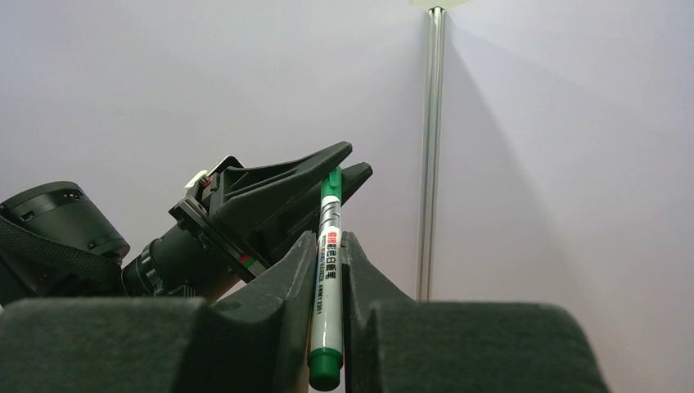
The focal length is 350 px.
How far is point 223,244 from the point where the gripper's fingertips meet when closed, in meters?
0.073

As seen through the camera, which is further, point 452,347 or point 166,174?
point 166,174

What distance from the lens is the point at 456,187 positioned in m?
0.854

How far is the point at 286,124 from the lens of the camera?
70.4cm

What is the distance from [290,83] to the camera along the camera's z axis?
0.703 metres

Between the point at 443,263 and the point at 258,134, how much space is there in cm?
54.9

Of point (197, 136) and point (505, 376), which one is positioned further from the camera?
point (197, 136)

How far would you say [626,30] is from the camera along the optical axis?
0.583 m

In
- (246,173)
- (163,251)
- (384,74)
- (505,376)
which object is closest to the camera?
(505,376)

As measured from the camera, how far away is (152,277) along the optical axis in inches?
8.25

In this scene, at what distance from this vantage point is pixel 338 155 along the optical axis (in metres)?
0.194

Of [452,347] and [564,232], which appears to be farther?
[564,232]

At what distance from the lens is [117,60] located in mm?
615

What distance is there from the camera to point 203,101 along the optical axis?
65.4cm

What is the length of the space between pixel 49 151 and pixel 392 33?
26.93 inches

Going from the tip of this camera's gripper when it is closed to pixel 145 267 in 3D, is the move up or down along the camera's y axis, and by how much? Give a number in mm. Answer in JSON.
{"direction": "down", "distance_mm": 25}

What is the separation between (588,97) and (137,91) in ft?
2.653

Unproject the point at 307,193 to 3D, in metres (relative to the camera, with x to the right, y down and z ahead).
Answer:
(-0.021, 0.000, 0.206)

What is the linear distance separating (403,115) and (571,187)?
14.17 inches

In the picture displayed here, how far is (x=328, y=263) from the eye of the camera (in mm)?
121

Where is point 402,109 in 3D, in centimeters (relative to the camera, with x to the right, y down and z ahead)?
(13.0, -18.9, 78.2)

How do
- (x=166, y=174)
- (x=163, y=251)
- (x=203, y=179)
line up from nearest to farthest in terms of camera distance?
(x=163, y=251) → (x=203, y=179) → (x=166, y=174)

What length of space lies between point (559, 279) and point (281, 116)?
24.66 inches

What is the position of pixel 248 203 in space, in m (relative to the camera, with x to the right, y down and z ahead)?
(-0.050, 0.005, 0.186)

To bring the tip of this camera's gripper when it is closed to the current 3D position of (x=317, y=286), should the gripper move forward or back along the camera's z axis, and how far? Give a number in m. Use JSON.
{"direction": "back", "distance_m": 0.036}

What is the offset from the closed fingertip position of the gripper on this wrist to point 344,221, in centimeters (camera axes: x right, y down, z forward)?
(0.8, 4.1, 63.9)

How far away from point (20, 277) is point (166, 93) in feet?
1.678
